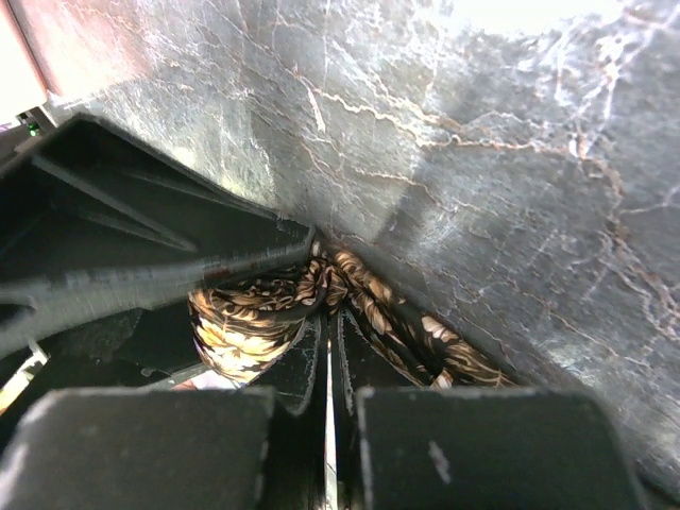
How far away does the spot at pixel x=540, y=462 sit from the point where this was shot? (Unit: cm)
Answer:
3.0 cm.
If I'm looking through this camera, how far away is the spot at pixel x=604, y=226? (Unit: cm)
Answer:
6.8 cm.
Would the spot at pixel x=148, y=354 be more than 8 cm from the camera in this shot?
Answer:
Yep.
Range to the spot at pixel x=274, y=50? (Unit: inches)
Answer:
4.1 in.
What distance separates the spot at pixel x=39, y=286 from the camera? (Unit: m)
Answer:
0.094 m.
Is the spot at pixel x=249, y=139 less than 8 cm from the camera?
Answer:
Nope.
